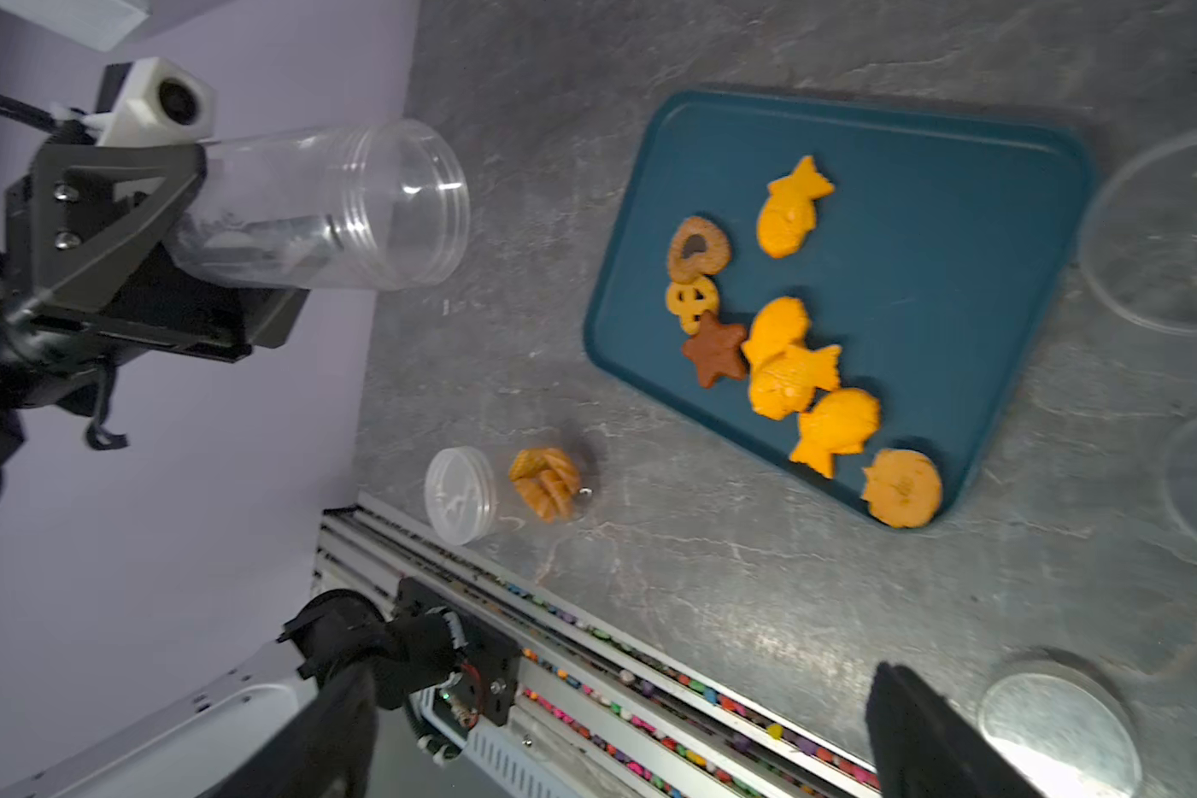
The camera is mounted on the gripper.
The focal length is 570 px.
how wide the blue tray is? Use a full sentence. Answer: Side to side, the width of the blue tray is about 31.1 cm.
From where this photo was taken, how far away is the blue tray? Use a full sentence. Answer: Looking through the camera, the blue tray is about 34.4 cm away.
